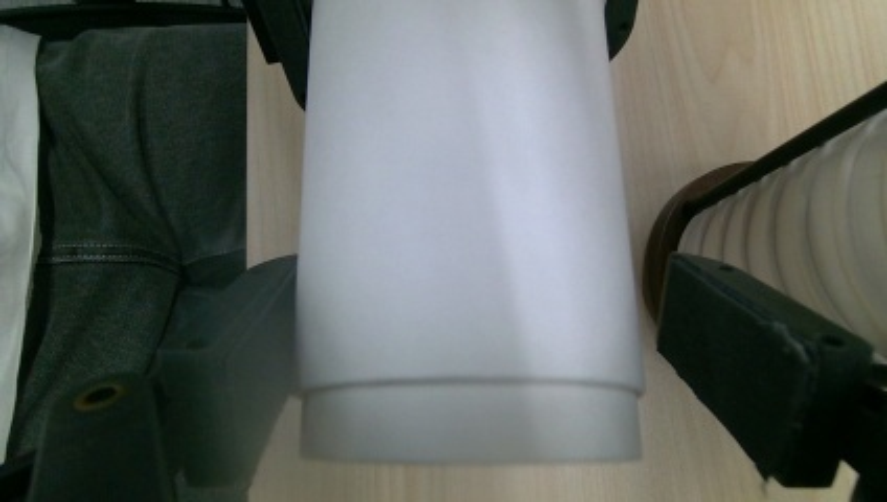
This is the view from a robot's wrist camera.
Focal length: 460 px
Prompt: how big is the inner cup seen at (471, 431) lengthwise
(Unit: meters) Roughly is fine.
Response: It's 0.06m long.

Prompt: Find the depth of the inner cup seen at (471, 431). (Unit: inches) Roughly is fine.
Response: 3in or so.

